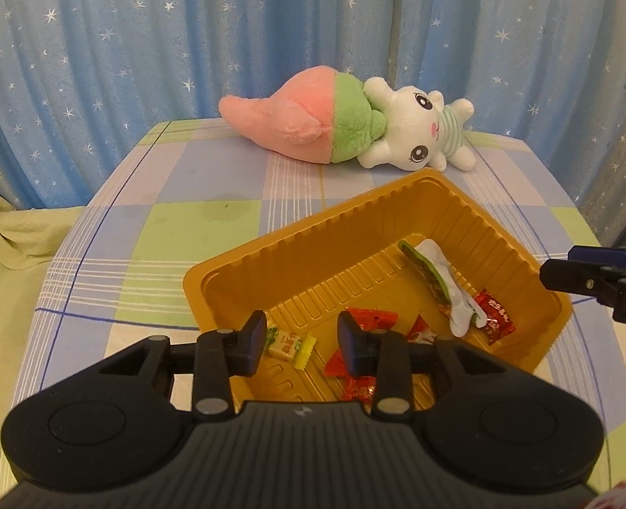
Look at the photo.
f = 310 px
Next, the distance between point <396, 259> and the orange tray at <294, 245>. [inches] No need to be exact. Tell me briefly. A straight line from point <396, 259> to the orange tray at <294, 245> would be 5 inches long.
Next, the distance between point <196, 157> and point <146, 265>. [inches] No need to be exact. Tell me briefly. A straight line from point <196, 157> to point <146, 265> would be 9 inches long.
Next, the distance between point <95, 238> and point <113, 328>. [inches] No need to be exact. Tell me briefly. A straight line from point <95, 238> to point <113, 328> would be 6 inches long.
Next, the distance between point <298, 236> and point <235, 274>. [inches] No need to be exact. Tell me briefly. A straight line from point <298, 236> to point <235, 274> would be 2 inches long.
